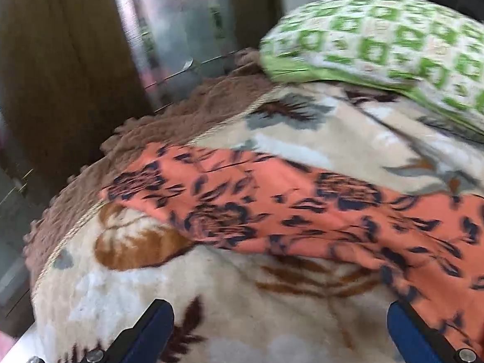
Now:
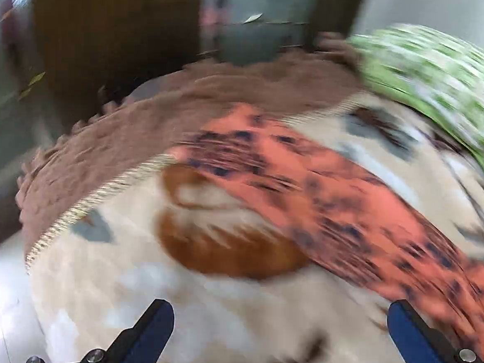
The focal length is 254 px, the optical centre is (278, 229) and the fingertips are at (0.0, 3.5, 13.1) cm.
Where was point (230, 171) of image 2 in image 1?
[134, 194]
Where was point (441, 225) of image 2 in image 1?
[359, 172]
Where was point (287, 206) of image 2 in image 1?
[173, 205]
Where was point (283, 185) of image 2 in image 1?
[172, 191]
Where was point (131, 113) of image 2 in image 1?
[83, 179]
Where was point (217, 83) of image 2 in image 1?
[137, 134]
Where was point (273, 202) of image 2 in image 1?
[161, 206]
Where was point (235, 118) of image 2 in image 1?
[145, 156]
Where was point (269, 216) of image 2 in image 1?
[158, 216]
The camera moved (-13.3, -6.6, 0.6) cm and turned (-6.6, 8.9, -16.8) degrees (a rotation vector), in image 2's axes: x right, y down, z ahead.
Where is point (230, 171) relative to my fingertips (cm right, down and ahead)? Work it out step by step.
Same point in image 1: (134, 194)
Lens distortion: too large to triangulate
Depth ~ 20.6 cm
Right of the camera = (x - centre x) * depth / focal length = (230 - 278) * 20.6 / 254 = -3.9 cm
Down from the camera = (y - centre y) * depth / focal length = (171 - 229) * 20.6 / 254 = -4.7 cm
From the fingertips = (right, down, depth) - fingertips = (-3.9, -4.7, 20.6) - (0.0, 3.5, 13.1) = (-3.9, -8.2, 7.5) cm
Is that point where the fingertips would close? no
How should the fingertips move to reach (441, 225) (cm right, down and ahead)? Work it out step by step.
Same point in image 1: (359, 172)
Lens distortion: too large to triangulate
Depth ~ 26.9 cm
Right of the camera ~ 20.3 cm
Down from the camera ~ -0.5 cm
From the fingertips = (right, down, depth) - fingertips = (20.3, -0.5, 26.9) - (0.0, 3.5, 13.1) = (20.3, -4.0, 13.8) cm
Is that point where the fingertips would close? no
